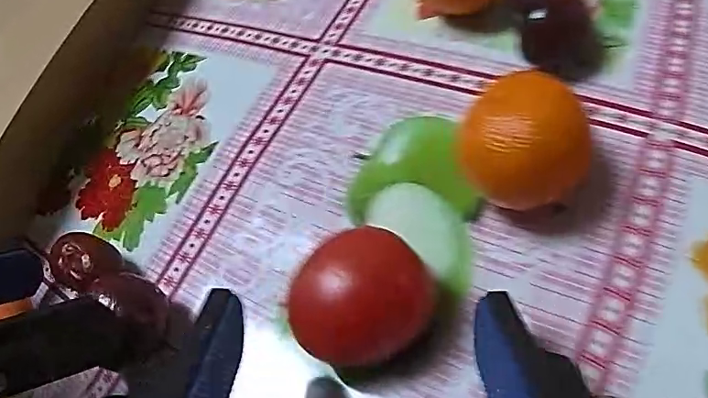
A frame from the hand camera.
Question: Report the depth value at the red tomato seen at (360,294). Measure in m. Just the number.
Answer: 0.122

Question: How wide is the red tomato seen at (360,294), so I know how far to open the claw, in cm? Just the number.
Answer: 3.4

